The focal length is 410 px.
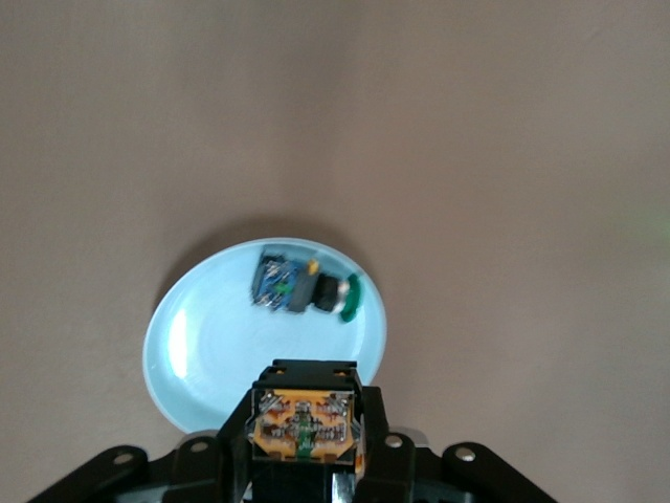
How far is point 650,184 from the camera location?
392 mm

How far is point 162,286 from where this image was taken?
0.952ft

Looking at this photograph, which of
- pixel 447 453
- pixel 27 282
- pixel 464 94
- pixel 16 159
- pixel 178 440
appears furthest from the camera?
pixel 178 440

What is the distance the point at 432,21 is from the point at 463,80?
0.047m

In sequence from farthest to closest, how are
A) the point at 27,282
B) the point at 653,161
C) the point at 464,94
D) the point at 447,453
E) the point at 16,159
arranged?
the point at 653,161 → the point at 464,94 → the point at 27,282 → the point at 16,159 → the point at 447,453

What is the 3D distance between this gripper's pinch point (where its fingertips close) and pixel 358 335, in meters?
0.185

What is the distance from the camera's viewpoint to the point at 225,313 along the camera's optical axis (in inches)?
12.11

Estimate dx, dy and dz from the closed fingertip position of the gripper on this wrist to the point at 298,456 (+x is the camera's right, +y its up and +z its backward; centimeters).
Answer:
(-0.2, -0.2, 3.4)

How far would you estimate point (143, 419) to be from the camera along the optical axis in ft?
1.054

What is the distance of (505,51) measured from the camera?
0.304 metres

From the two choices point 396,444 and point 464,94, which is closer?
point 396,444

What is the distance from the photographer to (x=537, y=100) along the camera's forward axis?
1.068 ft

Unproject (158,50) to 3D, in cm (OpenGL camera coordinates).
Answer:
(-10.8, 12.3, -24.2)

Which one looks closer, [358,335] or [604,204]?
[358,335]

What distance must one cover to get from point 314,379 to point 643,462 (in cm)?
64.9

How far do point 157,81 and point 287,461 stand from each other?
230 millimetres

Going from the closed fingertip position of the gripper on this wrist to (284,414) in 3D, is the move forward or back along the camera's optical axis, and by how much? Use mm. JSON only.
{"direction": "back", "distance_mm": 33}

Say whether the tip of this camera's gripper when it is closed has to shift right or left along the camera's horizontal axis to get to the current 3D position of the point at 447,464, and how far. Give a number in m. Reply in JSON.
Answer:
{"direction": "right", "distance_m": 0.039}

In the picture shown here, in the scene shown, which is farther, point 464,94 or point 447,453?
point 464,94

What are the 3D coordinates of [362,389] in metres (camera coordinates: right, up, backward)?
(0.009, -0.052, -0.157)

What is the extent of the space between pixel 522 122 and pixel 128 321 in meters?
0.342

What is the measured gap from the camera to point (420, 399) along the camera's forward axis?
0.399 meters

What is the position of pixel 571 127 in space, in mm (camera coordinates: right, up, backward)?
(199, 110, -343)

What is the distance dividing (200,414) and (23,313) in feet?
0.477

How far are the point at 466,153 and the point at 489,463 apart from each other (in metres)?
0.266

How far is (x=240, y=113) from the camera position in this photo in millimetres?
267

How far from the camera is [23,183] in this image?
24.5 centimetres
